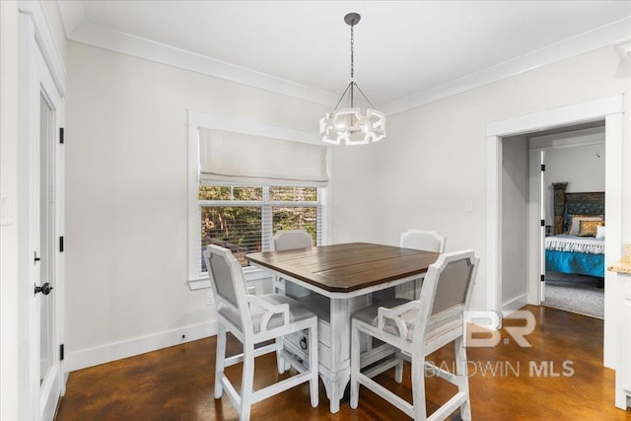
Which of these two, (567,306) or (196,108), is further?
(567,306)

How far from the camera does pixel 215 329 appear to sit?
2.92 metres

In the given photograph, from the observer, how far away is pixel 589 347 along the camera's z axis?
2570mm

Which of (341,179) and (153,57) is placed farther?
(341,179)

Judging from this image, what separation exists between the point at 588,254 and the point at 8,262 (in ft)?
20.5

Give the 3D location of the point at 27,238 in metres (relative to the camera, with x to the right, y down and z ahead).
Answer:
(-1.17, 0.11, 1.22)

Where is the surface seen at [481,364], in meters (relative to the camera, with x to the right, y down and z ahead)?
(1.30, 1.20, 2.35)

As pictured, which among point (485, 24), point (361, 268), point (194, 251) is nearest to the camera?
point (361, 268)

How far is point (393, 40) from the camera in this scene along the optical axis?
2533mm

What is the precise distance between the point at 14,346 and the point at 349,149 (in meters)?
3.52

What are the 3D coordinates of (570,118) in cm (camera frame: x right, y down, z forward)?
(215, -77, 254)

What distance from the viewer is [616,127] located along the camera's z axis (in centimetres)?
230

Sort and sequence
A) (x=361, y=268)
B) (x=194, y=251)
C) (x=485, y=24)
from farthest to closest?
(x=194, y=251), (x=485, y=24), (x=361, y=268)

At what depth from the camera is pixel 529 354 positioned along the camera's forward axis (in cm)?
249

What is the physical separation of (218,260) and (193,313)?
143 cm

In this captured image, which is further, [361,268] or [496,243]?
[496,243]

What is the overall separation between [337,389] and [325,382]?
0.08m

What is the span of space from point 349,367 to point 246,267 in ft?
5.50

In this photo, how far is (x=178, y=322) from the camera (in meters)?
2.71

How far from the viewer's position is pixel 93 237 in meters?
2.33

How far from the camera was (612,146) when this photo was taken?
2316mm

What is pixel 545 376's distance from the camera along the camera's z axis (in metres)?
2.16

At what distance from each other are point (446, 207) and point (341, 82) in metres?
1.85
